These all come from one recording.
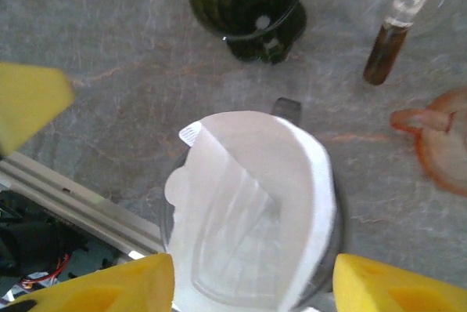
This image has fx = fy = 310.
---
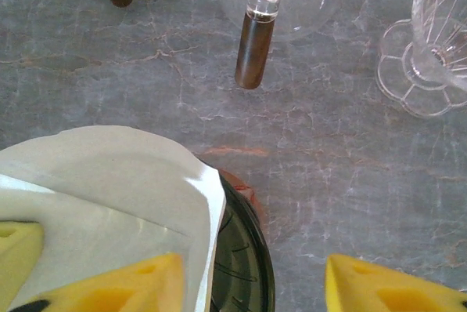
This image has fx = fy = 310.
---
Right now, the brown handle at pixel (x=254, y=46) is 6.3 inches from the gripper tips.
